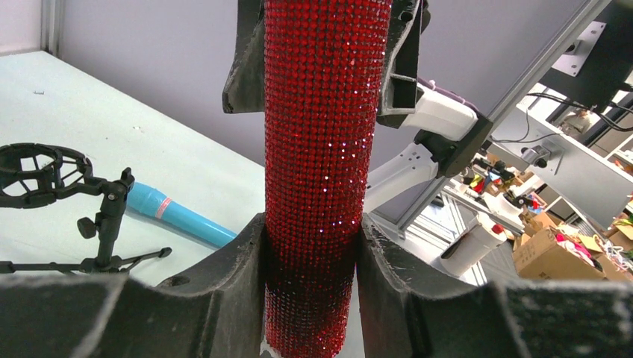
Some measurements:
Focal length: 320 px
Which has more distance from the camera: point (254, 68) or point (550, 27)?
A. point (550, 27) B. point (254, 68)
A.
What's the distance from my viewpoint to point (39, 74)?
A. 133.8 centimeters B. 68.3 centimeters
B.
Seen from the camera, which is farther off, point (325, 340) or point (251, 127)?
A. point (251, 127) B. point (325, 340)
A.
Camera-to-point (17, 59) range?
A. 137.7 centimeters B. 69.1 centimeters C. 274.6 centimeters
B.
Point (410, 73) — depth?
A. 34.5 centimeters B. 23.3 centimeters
B.
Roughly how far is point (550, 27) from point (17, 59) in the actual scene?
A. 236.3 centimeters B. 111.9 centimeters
B.
